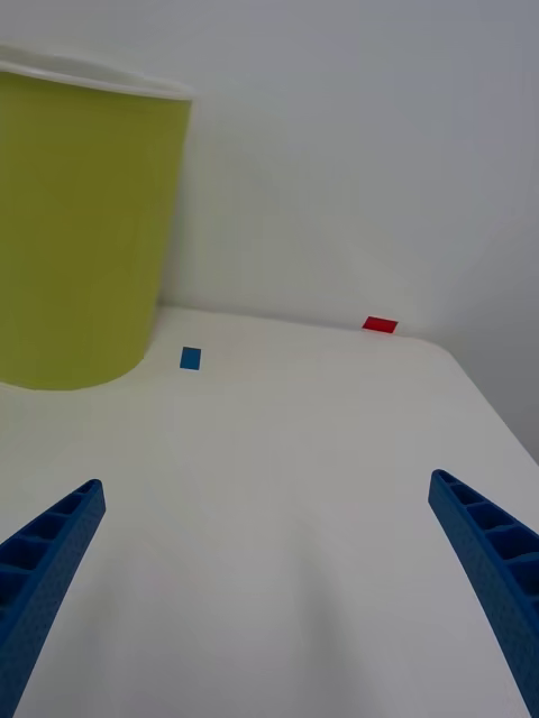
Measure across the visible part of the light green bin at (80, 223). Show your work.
Physical span ≈ 28.5 cm
Edges: (96, 65), (96, 384)
Apparent span = 384 − 65 = 319 px
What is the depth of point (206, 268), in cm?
51.2
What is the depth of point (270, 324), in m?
0.541
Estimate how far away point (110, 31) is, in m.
0.374
